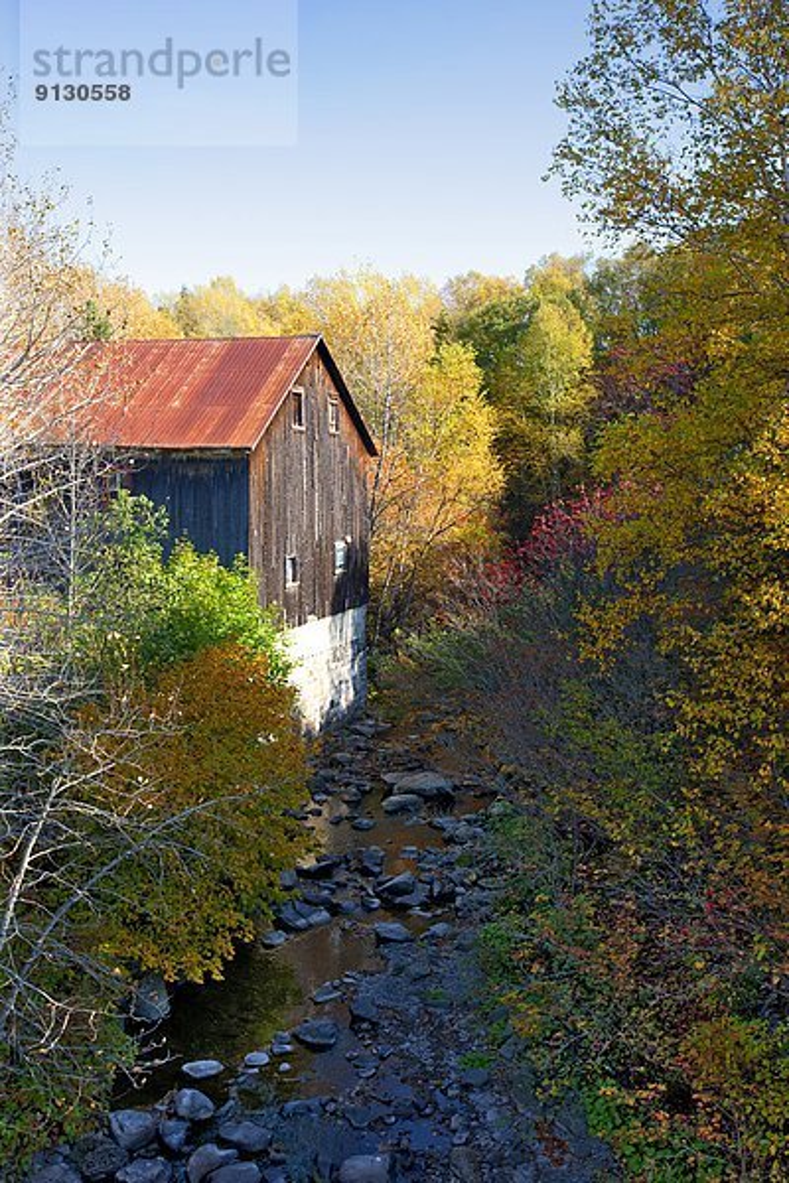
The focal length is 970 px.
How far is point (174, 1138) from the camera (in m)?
9.625
